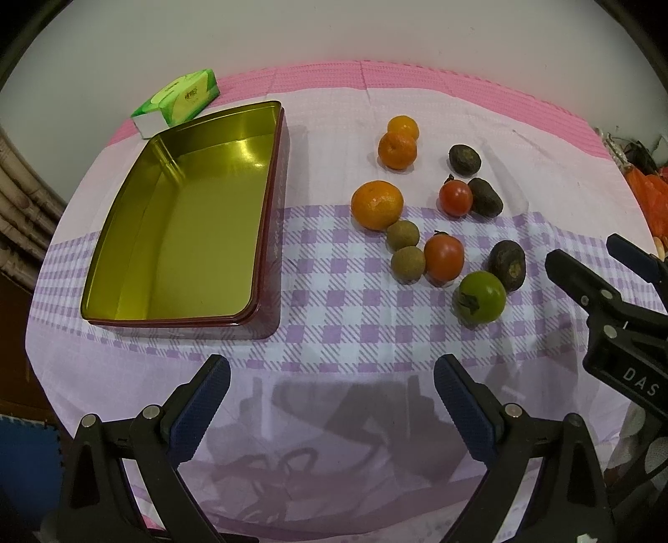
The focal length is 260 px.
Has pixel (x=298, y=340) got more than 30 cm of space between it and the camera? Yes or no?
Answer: No.
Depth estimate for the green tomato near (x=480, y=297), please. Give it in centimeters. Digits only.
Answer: 15
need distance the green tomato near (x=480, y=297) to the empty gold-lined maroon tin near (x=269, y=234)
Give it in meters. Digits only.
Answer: 0.14
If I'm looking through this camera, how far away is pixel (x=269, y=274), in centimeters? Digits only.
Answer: 15
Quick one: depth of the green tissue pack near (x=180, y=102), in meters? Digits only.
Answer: 0.27
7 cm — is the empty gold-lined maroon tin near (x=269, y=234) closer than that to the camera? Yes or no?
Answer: No.
